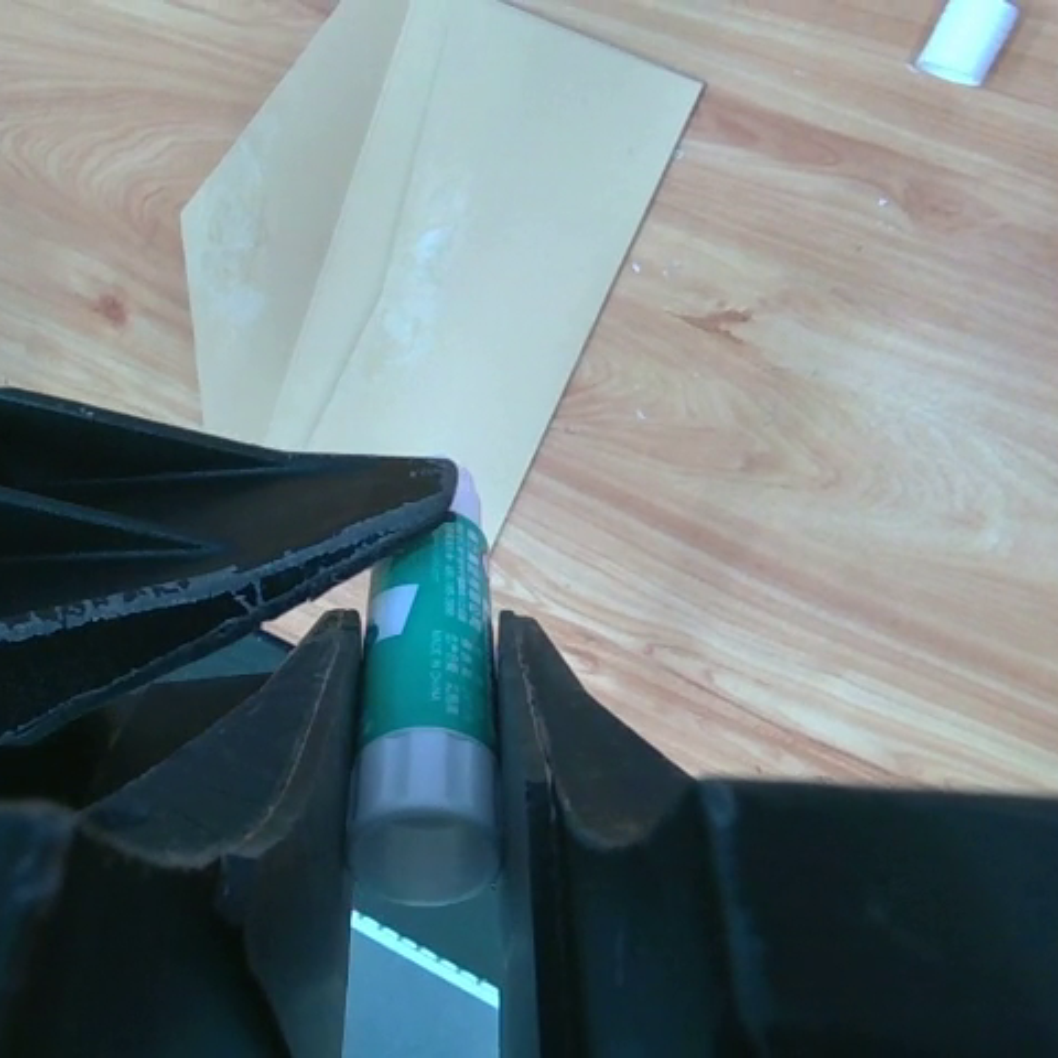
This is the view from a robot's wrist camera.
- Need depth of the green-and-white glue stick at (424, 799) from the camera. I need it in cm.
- 10.4 centimetres.
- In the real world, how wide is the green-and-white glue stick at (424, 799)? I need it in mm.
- 16 millimetres.
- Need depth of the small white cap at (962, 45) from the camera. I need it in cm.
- 28.1 centimetres.
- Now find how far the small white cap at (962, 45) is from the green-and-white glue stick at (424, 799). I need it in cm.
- 29.6 centimetres.
